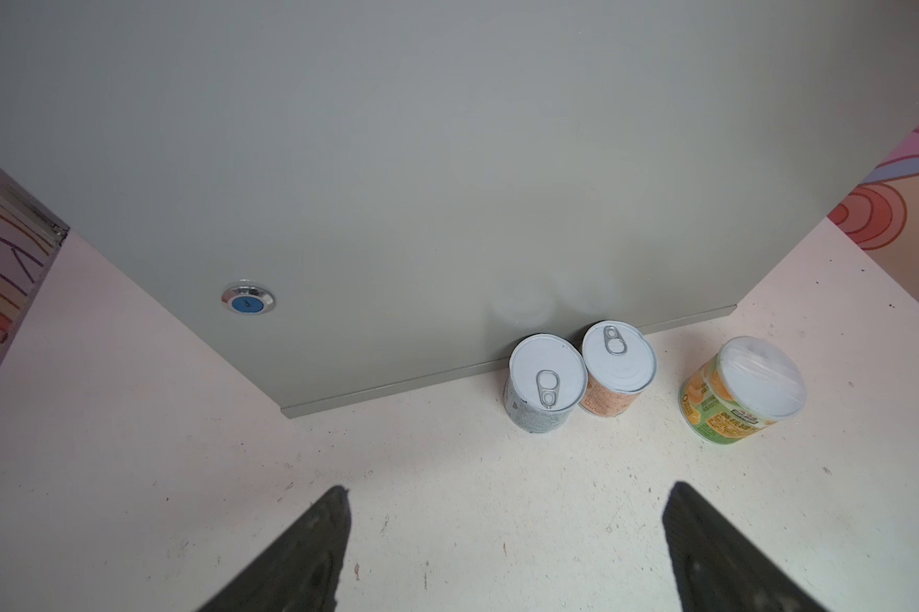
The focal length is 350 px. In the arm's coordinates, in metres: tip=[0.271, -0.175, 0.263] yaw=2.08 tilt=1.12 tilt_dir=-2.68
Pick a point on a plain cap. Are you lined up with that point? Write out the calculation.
Plain cap: pixel (743, 385)
Going straight down, the gripper lands at: (467, 570)
Error right in the picture ~ 0.235 m
Error up in the picture ~ 0.122 m
Picture right, in the arm's axes = (cos(yaw), sin(yaw)) = (cos(2.08), sin(2.08)) = (-0.487, 0.873)
Picture up, in the arm's axes = (-sin(yaw), cos(yaw)) = (-0.873, -0.487)
Move = error right * picture right + error up * picture up = 0.235 * (-0.487, 0.873) + 0.122 * (-0.873, -0.487) = (-0.221, 0.146) m
New position = tip + move = (0.271, -0.175) + (-0.221, 0.146) = (0.050, -0.029) m
Distance to move = sqrt((-0.221)**2 + 0.146**2) = 0.265 m
Lined up (within 0.02 m)? 0.265 >= 0.02, so no
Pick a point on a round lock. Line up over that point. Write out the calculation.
Round lock: pixel (247, 299)
Going straight down, the gripper lands at: (467, 570)
Error right in the picture ~ -0.147 m
Error up in the picture ~ 0.118 m
Picture right, in the arm's axes = (cos(yaw), sin(yaw)) = (cos(2.08), sin(2.08)) = (-0.487, 0.873)
Picture up, in the arm's axes = (-sin(yaw), cos(yaw)) = (-0.873, -0.487)
Move = error right * picture right + error up * picture up = -0.147 * (-0.487, 0.873) + 0.118 * (-0.873, -0.487) = (-0.031, -0.186) m
New position = tip + move = (0.271, -0.175) + (-0.031, -0.186) = (0.240, -0.361) m
Distance to move = sqrt((-0.031)**2 + (-0.186)**2) = 0.189 m
Lined up before the move (within 0.02 m)? 0.189 >= 0.02, so no
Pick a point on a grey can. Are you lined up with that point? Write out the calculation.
Grey can: pixel (545, 380)
Going straight down, the gripper lands at: (467, 570)
Error right in the picture ~ 0.061 m
Error up in the picture ~ 0.132 m
Picture right, in the arm's axes = (cos(yaw), sin(yaw)) = (cos(2.08), sin(2.08)) = (-0.487, 0.873)
Picture up, in the arm's axes = (-sin(yaw), cos(yaw)) = (-0.873, -0.487)
Move = error right * picture right + error up * picture up = 0.061 * (-0.487, 0.873) + 0.132 * (-0.873, -0.487) = (-0.145, -0.011) m
New position = tip + move = (0.271, -0.175) + (-0.145, -0.011) = (0.126, -0.186) m
Distance to move = sqrt((-0.145)**2 + (-0.011)**2) = 0.145 m
Lined up (within 0.02 m)? 0.145 >= 0.02, so no
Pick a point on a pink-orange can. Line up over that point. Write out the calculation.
Pink-orange can: pixel (618, 363)
Going straight down, the gripper lands at: (467, 570)
Error right in the picture ~ 0.134 m
Error up in the picture ~ 0.151 m
Picture right, in the arm's axes = (cos(yaw), sin(yaw)) = (cos(2.08), sin(2.08)) = (-0.487, 0.873)
Picture up, in the arm's axes = (-sin(yaw), cos(yaw)) = (-0.873, -0.487)
Move = error right * picture right + error up * picture up = 0.134 * (-0.487, 0.873) + 0.151 * (-0.873, -0.487) = (-0.197, 0.043) m
New position = tip + move = (0.271, -0.175) + (-0.197, 0.043) = (0.074, -0.132) m
Distance to move = sqrt((-0.197)**2 + 0.043**2) = 0.202 m
Lined up before the move (within 0.02 m)? 0.202 >= 0.02, so no
